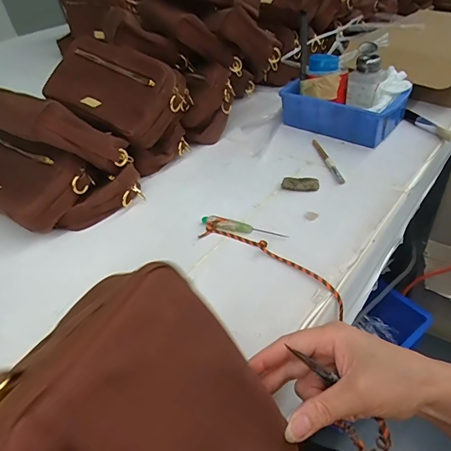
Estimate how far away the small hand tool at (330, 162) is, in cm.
58.6
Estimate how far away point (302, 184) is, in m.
0.539
